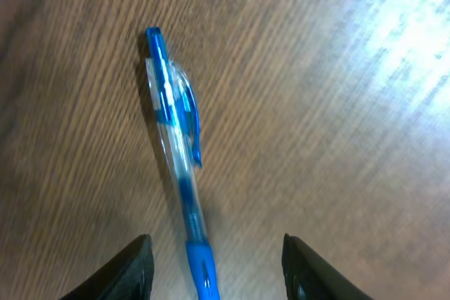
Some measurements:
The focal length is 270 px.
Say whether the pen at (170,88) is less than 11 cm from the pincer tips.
Yes.
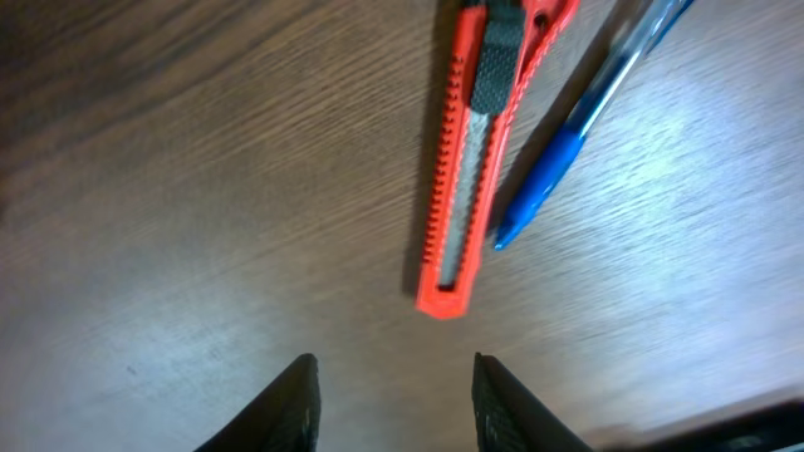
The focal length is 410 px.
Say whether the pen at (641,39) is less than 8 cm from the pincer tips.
No.
